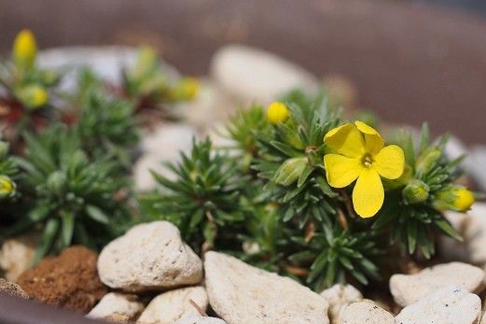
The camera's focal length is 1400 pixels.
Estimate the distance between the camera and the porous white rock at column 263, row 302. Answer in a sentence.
I'd say 10.1 inches.
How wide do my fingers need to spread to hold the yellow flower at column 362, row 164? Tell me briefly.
roughly 0.6 inches
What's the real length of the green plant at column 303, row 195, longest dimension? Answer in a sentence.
It's 2.4 inches long.
